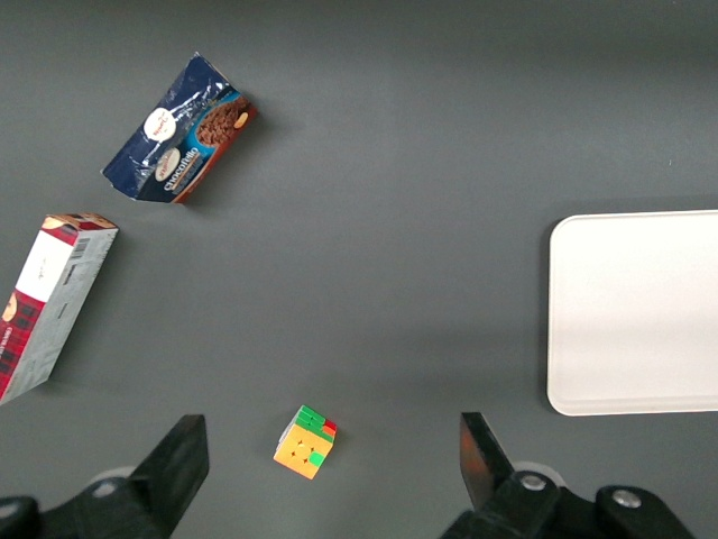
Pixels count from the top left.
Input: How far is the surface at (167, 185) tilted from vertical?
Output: Around 3 deg
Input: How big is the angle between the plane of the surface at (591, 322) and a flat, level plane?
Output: Around 0 deg
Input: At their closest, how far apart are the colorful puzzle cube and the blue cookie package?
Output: Around 30 centimeters
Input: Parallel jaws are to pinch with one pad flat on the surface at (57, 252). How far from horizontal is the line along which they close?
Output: Around 78 deg
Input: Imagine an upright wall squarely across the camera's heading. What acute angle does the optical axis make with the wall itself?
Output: Around 7 deg
